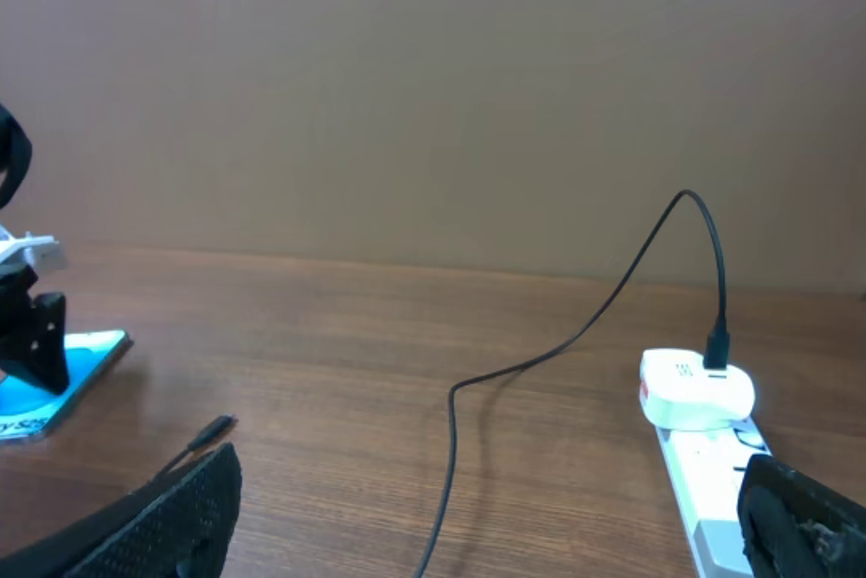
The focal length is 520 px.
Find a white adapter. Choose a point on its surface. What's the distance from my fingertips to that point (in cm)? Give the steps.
Where the fingertips would meet: pixel (489, 479), depth ~ 9.5 cm
White adapter: pixel (696, 398), depth ~ 33.0 cm
Ahead = object depth - fingertip depth = 33.0 - 9.5 = 23.5 cm
Right of the fingertips ~ 13.1 cm
Down from the fingertips ~ 3.6 cm
Total distance = sqrt(ahead**2 + right**2 + down**2) = sqrt(23.5**2 + 13.1**2 + 3.6**2) = 27.1 cm
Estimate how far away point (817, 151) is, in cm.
52.9
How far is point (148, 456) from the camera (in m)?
0.353
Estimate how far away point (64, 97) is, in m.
0.647
